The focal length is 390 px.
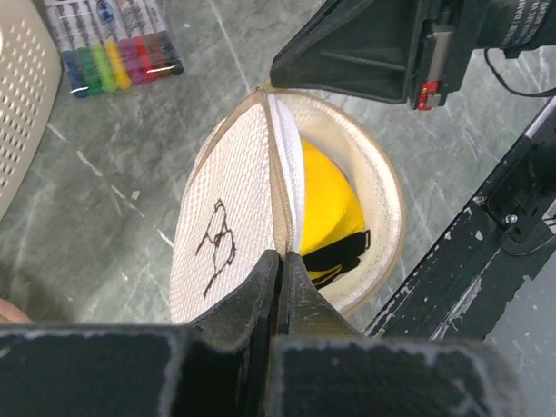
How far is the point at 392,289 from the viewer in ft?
1.34

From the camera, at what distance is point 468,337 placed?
0.41 metres

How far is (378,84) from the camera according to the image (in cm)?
22.2

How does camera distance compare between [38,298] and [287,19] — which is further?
[287,19]

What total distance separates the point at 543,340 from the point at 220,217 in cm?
43.7

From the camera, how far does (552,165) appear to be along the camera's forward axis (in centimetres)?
41.9

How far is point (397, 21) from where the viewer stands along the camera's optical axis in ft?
0.64

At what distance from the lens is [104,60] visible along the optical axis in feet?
1.21

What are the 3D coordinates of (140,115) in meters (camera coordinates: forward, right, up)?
(0.379, -0.130, 0.087)

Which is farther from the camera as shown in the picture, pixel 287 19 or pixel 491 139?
pixel 491 139

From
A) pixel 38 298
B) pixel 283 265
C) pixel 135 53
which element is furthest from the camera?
pixel 135 53

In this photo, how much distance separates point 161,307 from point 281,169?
247 mm

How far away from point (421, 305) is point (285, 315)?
1.221 feet

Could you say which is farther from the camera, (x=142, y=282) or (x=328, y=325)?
(x=142, y=282)

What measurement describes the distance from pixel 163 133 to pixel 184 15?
0.406 ft

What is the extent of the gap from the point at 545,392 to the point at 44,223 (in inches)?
21.96

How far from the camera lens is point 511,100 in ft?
1.55

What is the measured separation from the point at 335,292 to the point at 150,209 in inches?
8.58

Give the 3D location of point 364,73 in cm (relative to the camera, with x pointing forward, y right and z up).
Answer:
(22.1, 5.0, 7.7)

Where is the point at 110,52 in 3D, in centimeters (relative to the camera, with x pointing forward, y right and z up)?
(36.7, -15.3, 14.3)

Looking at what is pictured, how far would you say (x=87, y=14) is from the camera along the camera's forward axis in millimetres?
369

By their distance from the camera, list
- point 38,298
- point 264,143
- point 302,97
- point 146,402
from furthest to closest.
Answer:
point 38,298, point 302,97, point 264,143, point 146,402

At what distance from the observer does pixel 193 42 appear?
39.8cm
